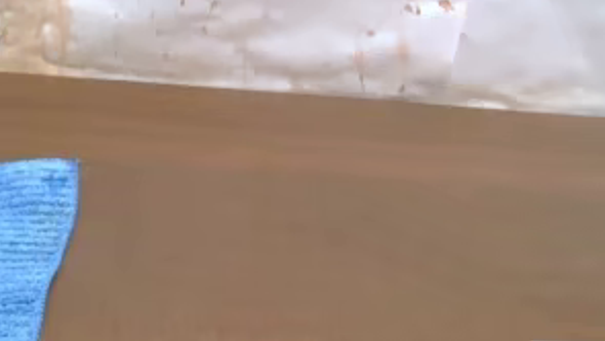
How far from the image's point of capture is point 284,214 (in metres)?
0.448

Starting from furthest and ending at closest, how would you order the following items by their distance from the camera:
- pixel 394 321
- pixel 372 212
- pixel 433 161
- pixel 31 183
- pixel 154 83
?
1. pixel 154 83
2. pixel 433 161
3. pixel 372 212
4. pixel 31 183
5. pixel 394 321

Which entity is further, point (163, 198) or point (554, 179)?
point (554, 179)

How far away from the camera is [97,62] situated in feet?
1.924

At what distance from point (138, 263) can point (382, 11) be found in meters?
0.347

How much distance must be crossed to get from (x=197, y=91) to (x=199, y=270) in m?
0.250

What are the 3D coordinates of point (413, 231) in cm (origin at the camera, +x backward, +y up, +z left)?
(-45.8, -4.0, -7.2)

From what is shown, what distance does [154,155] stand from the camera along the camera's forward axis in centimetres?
48.7

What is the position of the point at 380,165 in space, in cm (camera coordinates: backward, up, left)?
(-53.3, 0.4, -5.8)

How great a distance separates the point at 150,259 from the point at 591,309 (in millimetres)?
262

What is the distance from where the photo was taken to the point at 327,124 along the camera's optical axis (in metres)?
0.581

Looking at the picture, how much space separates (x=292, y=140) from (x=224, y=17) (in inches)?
5.31

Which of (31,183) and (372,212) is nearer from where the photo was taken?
(31,183)

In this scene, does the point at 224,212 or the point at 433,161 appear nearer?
the point at 224,212

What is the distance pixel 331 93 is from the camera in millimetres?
637

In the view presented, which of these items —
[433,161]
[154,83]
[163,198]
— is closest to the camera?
[163,198]

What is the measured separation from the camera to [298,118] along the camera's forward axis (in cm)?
58.0

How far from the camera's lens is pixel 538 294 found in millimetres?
423

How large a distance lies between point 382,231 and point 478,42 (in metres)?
0.269

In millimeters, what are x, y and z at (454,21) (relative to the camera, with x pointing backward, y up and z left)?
(-627, 135, -135)

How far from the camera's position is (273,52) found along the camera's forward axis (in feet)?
2.006

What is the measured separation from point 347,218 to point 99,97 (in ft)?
0.801

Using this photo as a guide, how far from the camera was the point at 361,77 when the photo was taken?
25.09 inches
